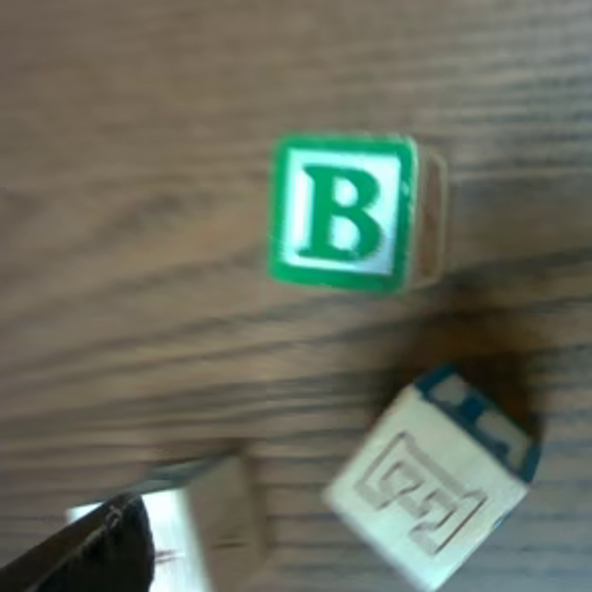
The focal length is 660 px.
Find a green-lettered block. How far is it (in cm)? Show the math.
Pixel: (359, 212)
Edges: (274, 211), (442, 214)
Size in pixels = sqrt((442 - 274)^2 + (214 - 211)^2) = 168 px
True size: about 3.5 cm
Depth = focal length * true size / size in pixels = 660 * 3.5 / 168 = 13.8 cm
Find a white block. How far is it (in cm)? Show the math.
Pixel: (426, 489)
Edges: (377, 425), (492, 529)
Size in pixels = sqrt((492 - 377)^2 + (529 - 425)^2) = 155 px
True size: about 2.9 cm
Depth = focal length * true size / size in pixels = 660 * 2.9 / 155 = 12.3 cm
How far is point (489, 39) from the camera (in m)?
0.149
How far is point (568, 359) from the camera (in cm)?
14.8
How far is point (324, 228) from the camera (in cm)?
13.1
